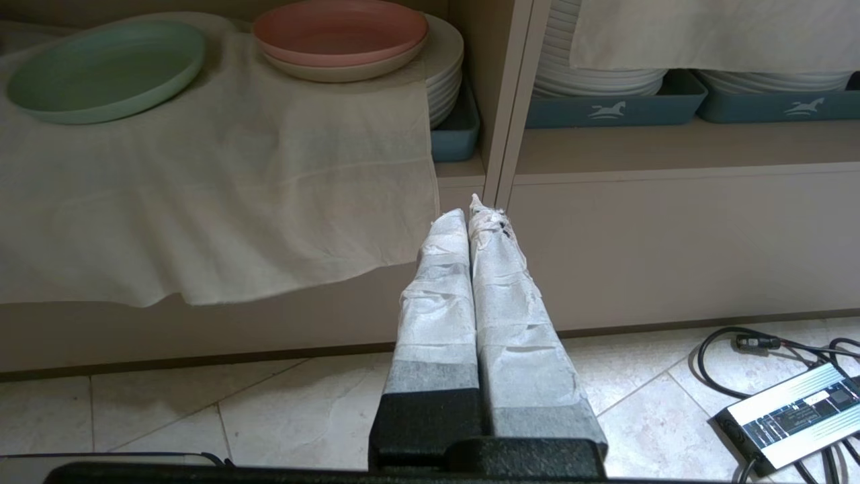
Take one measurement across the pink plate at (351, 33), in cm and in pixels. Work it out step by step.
Actual size ~ 18.6 cm
Edge pixels: (253, 33), (426, 33)
Apparent size = 426 - 253 = 173 px
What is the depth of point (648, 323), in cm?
75.8
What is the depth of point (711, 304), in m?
0.729
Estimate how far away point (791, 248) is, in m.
0.628
